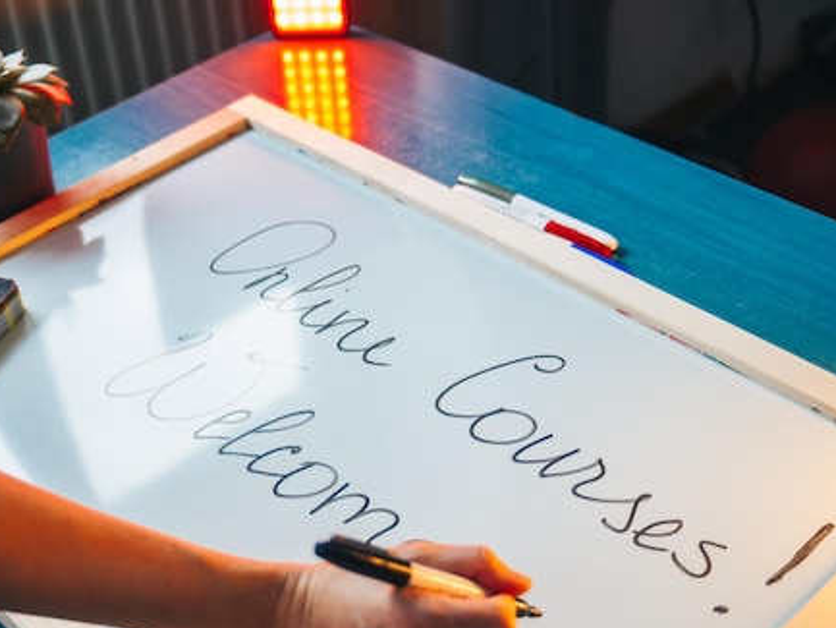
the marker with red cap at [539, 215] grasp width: 17 mm
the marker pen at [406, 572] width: 14 mm
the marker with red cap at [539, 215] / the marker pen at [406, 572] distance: 407 mm
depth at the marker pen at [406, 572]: 953 mm
